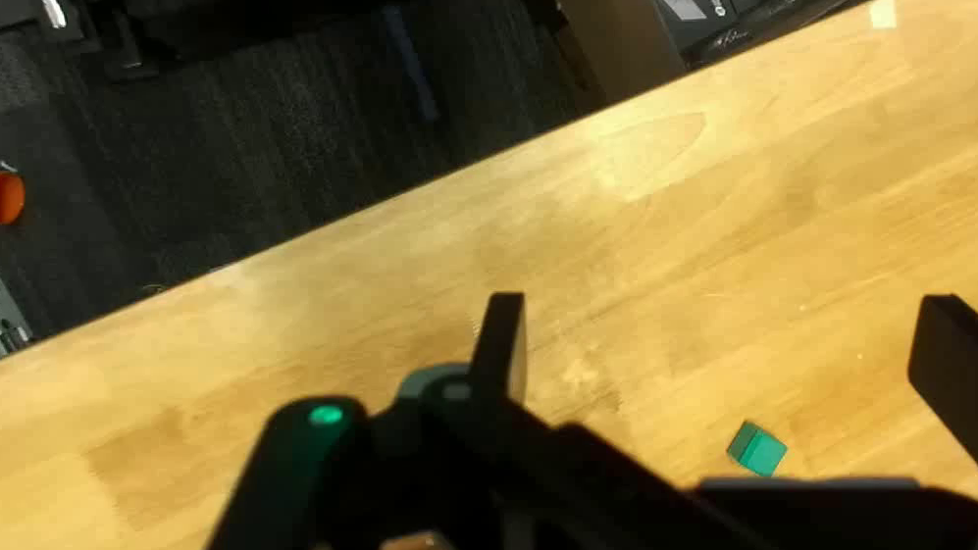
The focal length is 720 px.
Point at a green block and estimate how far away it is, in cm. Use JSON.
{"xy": [759, 452], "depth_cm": 60.0}
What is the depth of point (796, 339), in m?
0.606
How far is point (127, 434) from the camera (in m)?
0.488
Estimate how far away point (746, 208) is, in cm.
57.8
